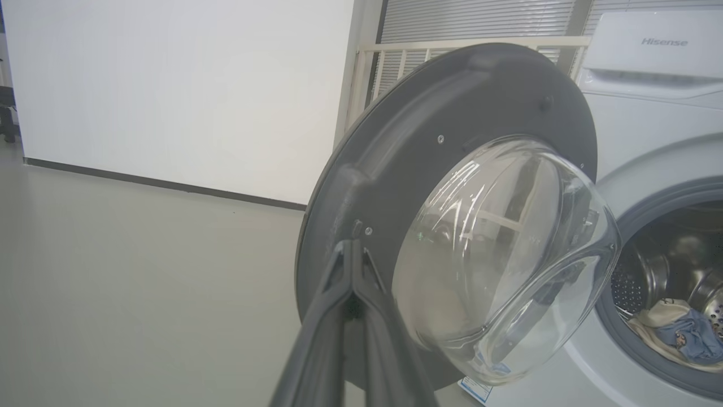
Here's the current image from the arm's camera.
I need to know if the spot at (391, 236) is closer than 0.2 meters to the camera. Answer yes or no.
No
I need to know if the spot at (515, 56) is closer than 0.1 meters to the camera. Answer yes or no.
No
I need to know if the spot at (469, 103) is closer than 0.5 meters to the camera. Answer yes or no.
Yes
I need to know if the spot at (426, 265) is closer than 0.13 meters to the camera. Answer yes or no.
No
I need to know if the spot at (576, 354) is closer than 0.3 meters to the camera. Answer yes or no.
No
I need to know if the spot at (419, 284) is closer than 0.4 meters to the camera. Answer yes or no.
Yes
